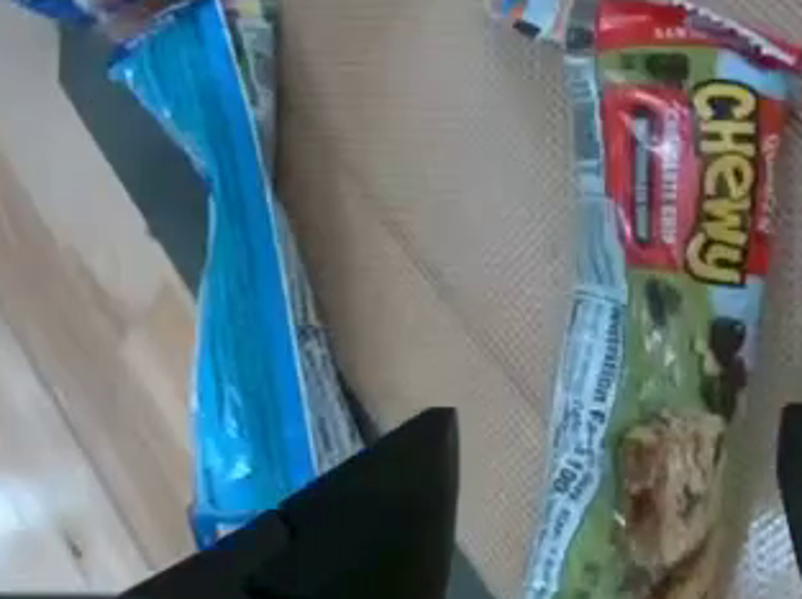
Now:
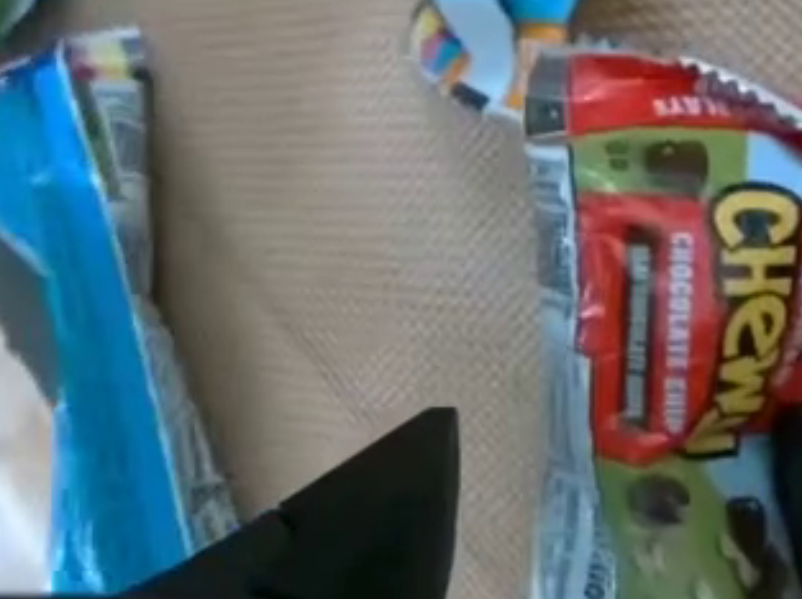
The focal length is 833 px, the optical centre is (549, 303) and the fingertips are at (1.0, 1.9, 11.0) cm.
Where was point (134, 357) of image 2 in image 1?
[266, 221]
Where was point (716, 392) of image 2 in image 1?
[701, 221]
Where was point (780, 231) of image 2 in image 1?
[741, 111]
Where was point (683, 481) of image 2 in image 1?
[678, 286]
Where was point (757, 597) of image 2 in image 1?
[714, 385]
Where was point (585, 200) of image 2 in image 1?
[605, 89]
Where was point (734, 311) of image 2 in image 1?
[711, 162]
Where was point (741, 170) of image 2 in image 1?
[713, 71]
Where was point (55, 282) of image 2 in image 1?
[214, 166]
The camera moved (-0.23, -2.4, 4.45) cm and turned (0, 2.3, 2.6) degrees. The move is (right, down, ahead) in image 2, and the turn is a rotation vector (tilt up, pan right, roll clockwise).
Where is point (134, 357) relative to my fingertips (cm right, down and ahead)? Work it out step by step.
Match in image 1: (266, 221)
Lens distortion: small
With the camera's turn undone = (266, 221) rotated by (0, -2.3, -2.6) degrees = (225, 234)
Disparity in y = 234 - 357 = -123 px
Pixels from centre = 234 - 303 = -69 px
Depth = (focal length × move down - pixels from centre × move ahead) / disparity = (833 × (-2.4) - (-69) × 4.45) / (-123) = (-1999.2 - (-307.05)) / (-123) = -1692.15 / (-123) = 13.8 cm
Right of the camera = (x - centre x) × depth / focal length = (134 - 549) × 13.8 / 833 = -6.9 cm
Down from the camera = (y - centre y) × depth / focal length = (357 - 303) × 13.8 / 833 = 0.9 cm
Offset = (right, down, depth) - fingertips = (-6.9, 0.9, 13.8) - (1.0, 1.9, 11.0) = (-7.9, -1.0, 2.8) cm
Between the fingers? no
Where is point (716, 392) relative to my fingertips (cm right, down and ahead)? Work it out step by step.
Match in image 1: (701, 221)
Lens distortion: small
With the camera's turn undone = (701, 221) rotated by (0, -2.3, -2.6) degrees = (663, 216)
Disparity in y = 216 - 392 = -176 px
Pixels from centre = 216 - 303 = -87 px
Depth = (focal length × move down - pixels from centre × move ahead) / disparity = (833 × (-2.4) - (-87) × 4.45) / (-176) = (-1999.2 - (-387.15)) / (-176) = -1612.05 / (-176) = 9.2 cm
Right of the camera = (x - centre x) × depth / focal length = (716 - 549) × 9.2 / 833 = 1.8 cm
Down from the camera = (y - centre y) × depth / focal length = (392 - 303) × 9.2 / 833 = 1.0 cm
Offset = (right, down, depth) - fingertips = (1.8, 1.0, 9.2) - (1.0, 1.9, 11.0) = (0.8, -0.9, -1.8) cm
Between the fingers? maybe
